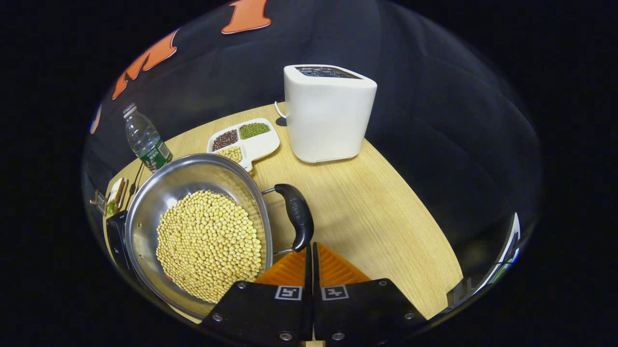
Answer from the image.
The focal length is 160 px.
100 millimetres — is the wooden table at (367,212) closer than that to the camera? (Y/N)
N
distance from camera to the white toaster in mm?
178
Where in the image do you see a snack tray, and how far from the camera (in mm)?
(263,144), 279 millimetres
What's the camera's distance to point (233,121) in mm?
390
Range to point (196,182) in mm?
214
